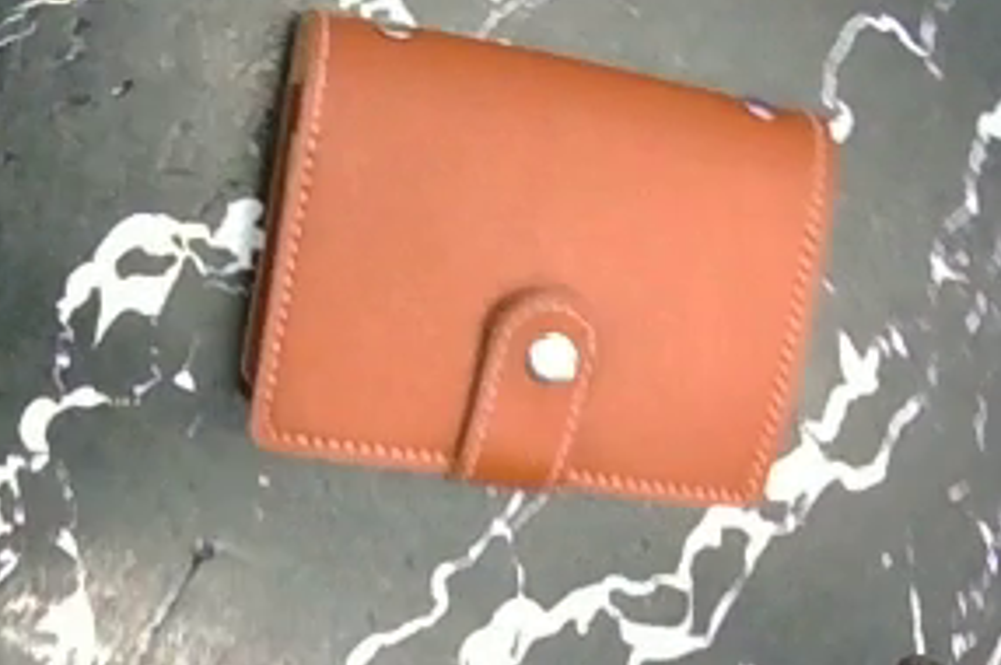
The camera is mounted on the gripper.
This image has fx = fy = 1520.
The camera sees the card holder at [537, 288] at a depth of 28.0 centimeters.
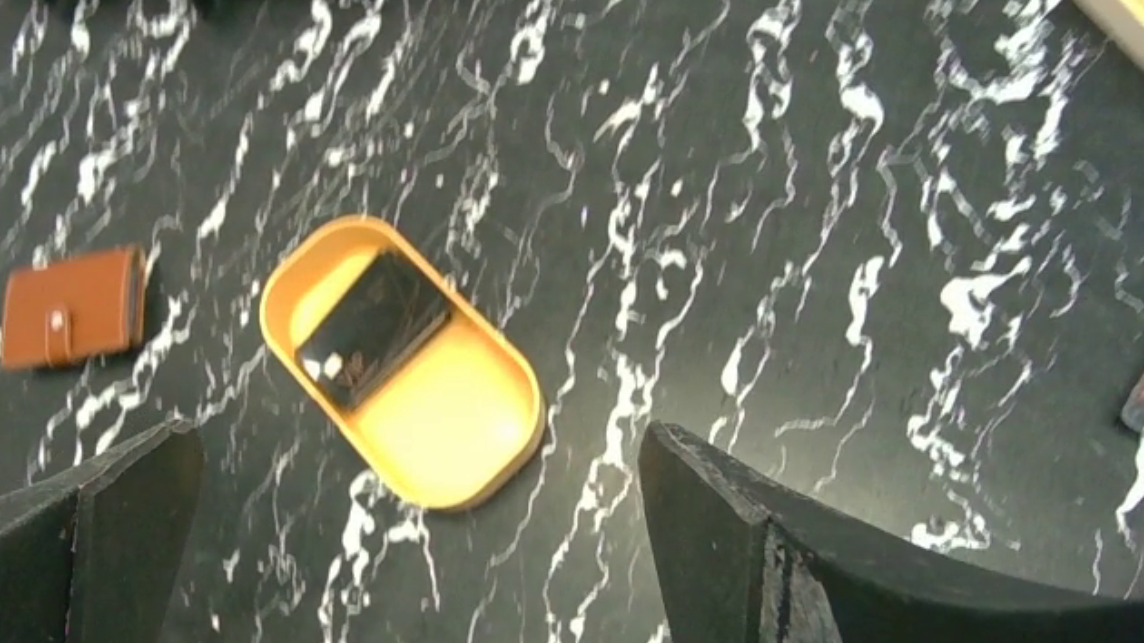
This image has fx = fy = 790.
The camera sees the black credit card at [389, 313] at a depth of 48.2 centimeters.
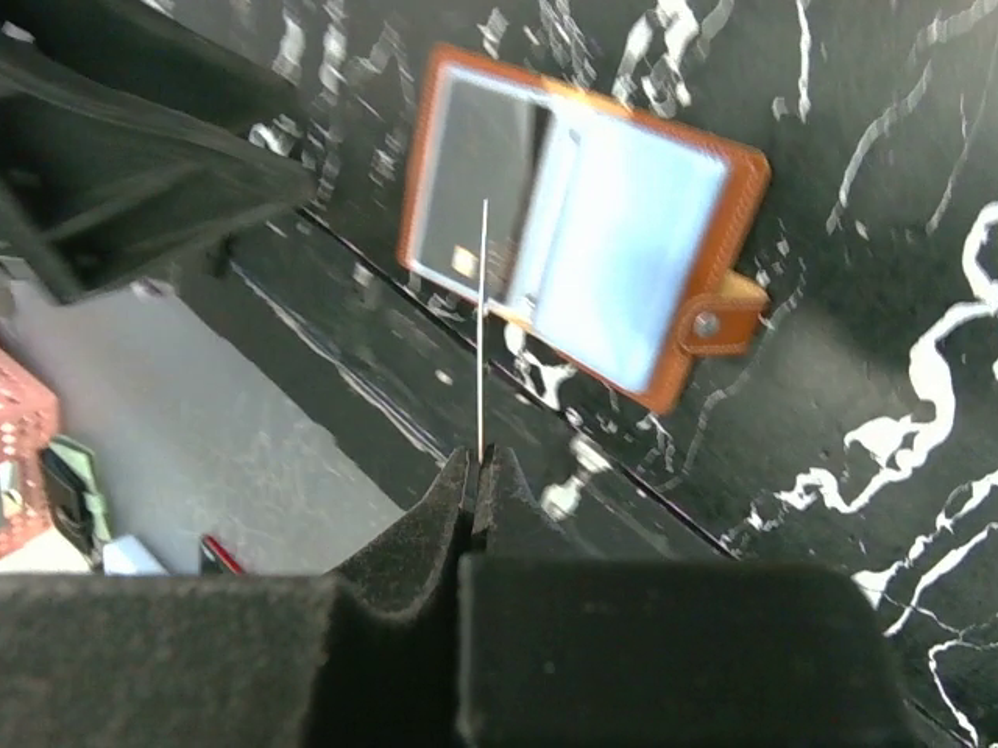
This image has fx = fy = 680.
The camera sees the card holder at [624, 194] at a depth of 25.4 centimeters.
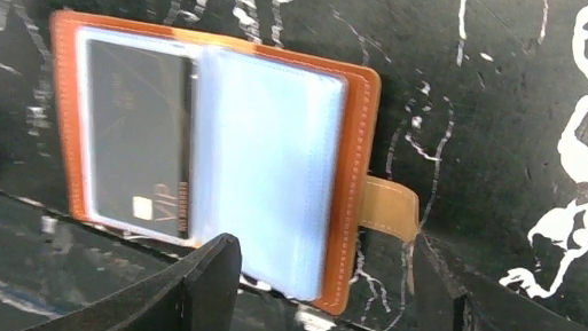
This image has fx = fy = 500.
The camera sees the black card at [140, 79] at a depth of 21.5 centimeters.
